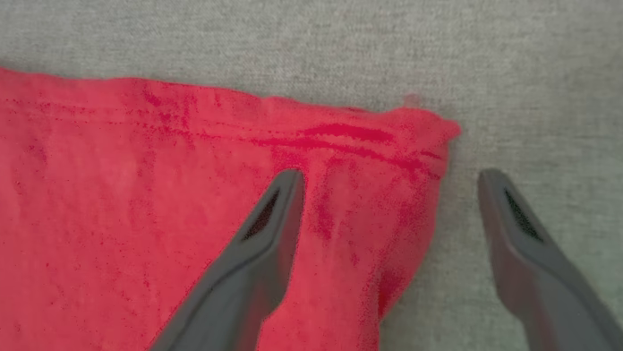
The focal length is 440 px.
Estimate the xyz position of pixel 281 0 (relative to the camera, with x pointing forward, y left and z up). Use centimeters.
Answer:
(17.2, 1.2, 6.9)

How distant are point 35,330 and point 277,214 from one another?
13.7 cm

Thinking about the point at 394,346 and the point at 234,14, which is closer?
the point at 394,346

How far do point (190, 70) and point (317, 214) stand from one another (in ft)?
0.262

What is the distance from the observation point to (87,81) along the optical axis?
194mm

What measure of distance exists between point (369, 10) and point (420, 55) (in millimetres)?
28

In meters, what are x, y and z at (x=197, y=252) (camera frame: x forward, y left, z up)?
(0.156, 0.038, -0.026)

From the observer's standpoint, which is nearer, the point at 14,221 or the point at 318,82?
the point at 318,82

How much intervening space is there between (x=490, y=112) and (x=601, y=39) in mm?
45

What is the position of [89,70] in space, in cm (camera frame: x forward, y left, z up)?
(19.5, 9.2, 4.4)

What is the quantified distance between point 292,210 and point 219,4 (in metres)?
0.120

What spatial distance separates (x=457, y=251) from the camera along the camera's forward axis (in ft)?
0.433

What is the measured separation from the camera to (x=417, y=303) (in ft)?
0.439

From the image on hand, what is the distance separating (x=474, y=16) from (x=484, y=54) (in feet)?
0.050

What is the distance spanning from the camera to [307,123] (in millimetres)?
150

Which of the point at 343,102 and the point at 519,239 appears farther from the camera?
the point at 343,102

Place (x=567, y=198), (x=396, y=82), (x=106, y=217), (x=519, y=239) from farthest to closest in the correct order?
(x=106, y=217), (x=396, y=82), (x=567, y=198), (x=519, y=239)

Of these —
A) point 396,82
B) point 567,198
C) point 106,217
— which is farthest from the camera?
point 106,217

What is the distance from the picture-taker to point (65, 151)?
18.8 centimetres

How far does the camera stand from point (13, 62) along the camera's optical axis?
212mm

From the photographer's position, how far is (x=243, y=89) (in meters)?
0.168

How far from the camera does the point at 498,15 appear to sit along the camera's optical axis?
0.467ft

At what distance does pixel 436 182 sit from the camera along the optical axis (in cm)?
13.7
